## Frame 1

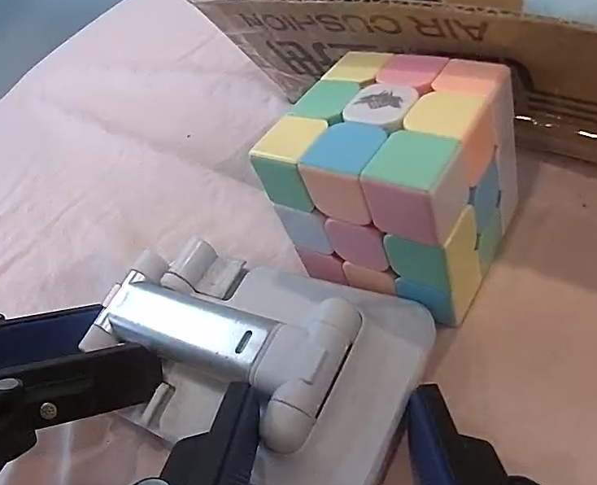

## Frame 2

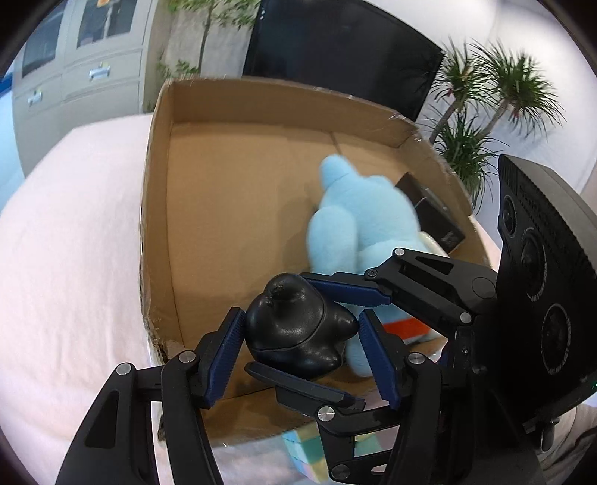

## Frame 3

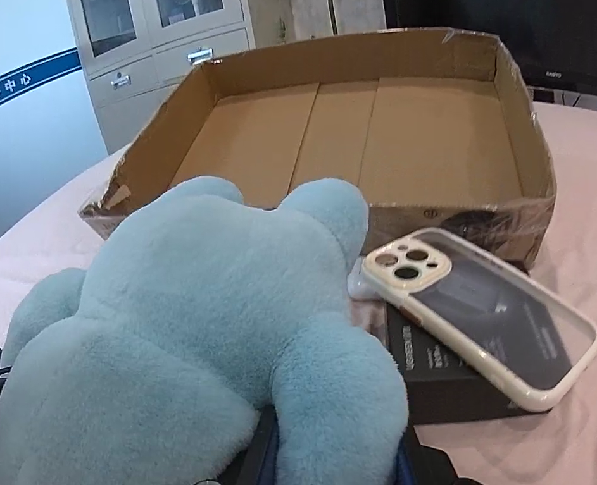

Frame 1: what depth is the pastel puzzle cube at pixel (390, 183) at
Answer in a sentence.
Relative to the camera, the pastel puzzle cube at pixel (390, 183) sits at a depth of 10.8 centimeters.
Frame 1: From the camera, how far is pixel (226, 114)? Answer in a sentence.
Pixel (226, 114) lies at roughly 26.9 centimeters from the camera.
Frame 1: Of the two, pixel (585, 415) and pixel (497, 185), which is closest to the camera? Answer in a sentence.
Looking at pixel (585, 415) and pixel (497, 185), the camera sits closer to pixel (585, 415).
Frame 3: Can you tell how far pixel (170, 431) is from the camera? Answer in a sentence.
The camera's distance to pixel (170, 431) comes out to 8.6 centimeters.
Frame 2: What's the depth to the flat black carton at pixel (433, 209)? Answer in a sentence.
The flat black carton at pixel (433, 209) appears at a camera distance of 25.6 centimeters.
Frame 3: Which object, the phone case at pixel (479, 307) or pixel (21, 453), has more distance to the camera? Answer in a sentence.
Of the phone case at pixel (479, 307) and pixel (21, 453), the one with the larger depth is the phone case at pixel (479, 307).
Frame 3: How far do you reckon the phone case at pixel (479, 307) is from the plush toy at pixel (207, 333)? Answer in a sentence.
The straight-line distance between the phone case at pixel (479, 307) and the plush toy at pixel (207, 333) is 14.8 centimeters.
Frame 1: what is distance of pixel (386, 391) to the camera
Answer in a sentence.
Measured from the camera, pixel (386, 391) is 11.9 centimeters away.
